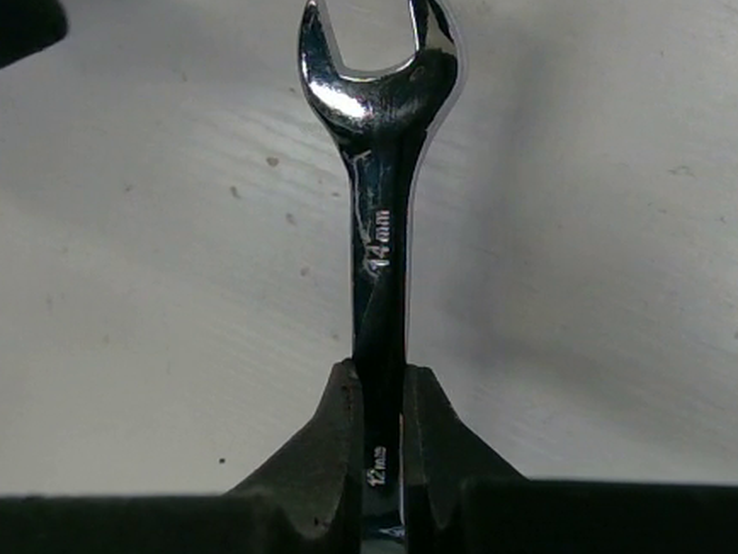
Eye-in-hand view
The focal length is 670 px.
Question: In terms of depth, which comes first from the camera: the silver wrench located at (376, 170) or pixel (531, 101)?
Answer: The silver wrench located at (376, 170).

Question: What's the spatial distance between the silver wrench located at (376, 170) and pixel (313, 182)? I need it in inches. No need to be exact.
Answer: 2 in.

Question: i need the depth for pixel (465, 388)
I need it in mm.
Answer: 182 mm.

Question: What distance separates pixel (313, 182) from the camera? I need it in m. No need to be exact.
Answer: 0.18 m.

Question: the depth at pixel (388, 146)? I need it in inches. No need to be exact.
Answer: 5 in.

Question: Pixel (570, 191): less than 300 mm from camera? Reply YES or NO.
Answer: YES.

